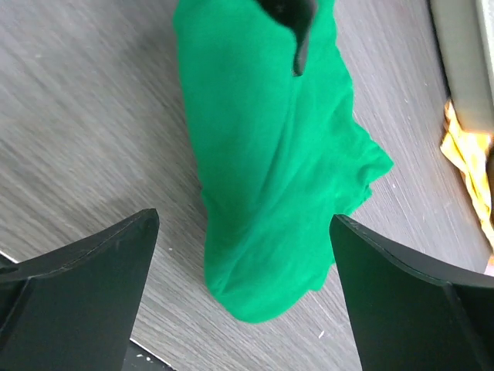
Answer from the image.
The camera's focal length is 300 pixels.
| distance, fingertips to the green cloth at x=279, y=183 (centimetres) | 5.8 |
